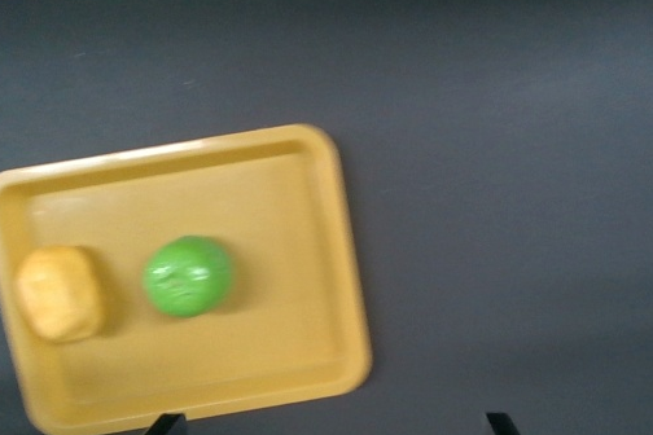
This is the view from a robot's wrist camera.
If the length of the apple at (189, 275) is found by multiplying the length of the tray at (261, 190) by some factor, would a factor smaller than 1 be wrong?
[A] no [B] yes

[A]

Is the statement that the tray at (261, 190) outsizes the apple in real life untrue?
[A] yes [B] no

[B]

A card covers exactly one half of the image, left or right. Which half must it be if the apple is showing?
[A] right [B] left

[A]

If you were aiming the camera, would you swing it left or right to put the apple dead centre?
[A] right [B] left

[B]

